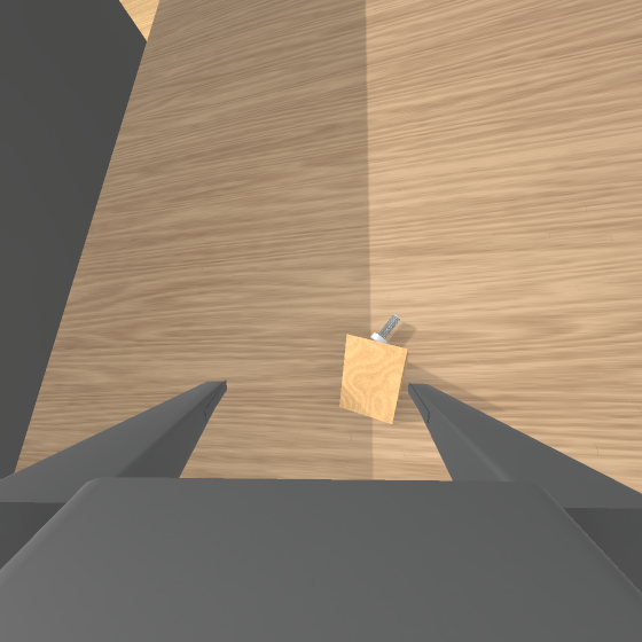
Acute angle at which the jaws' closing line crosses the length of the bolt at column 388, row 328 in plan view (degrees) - 51 deg
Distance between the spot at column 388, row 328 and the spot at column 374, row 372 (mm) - 46 mm
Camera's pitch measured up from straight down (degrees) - 24 deg
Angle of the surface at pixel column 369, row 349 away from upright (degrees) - 48 deg
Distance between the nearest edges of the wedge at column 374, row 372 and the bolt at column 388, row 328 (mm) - 5 mm
